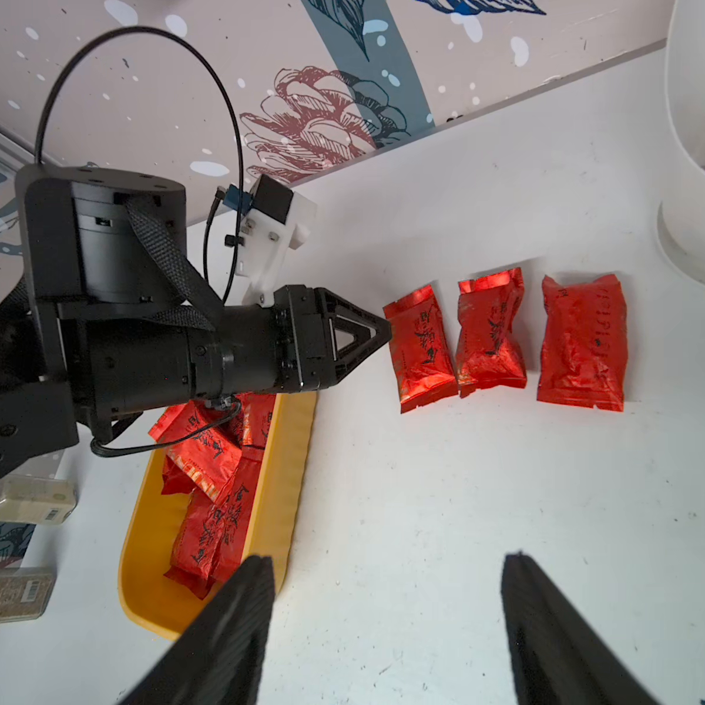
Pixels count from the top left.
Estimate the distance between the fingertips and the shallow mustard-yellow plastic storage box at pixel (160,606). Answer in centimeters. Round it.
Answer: 36 centimetres
